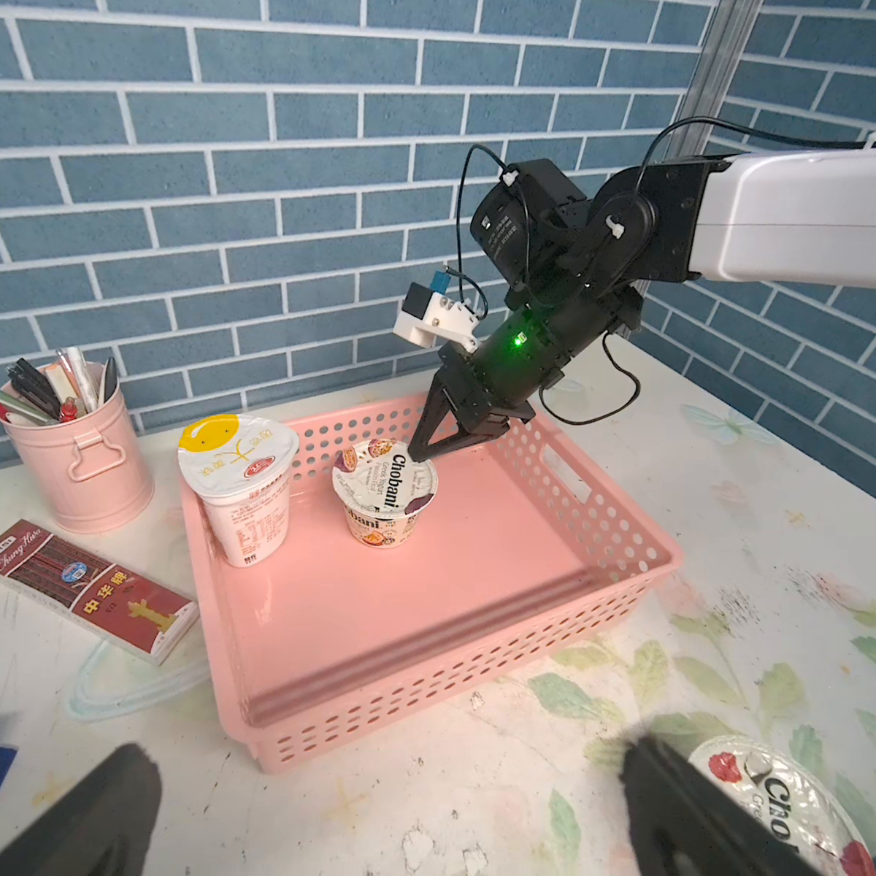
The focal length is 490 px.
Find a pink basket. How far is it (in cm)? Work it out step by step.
Location: (347, 634)
Opposite edges: (205, 632), (593, 461)
Apparent span = sqrt((593 - 205)**2 + (632 - 461)**2) = 424 px
True span ~ 32.9 cm
Depth = focal length * true span / apparent span = 490 * 32.9 / 424 = 38.0 cm
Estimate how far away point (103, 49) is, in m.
0.383
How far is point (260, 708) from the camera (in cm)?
34.6
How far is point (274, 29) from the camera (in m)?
0.419
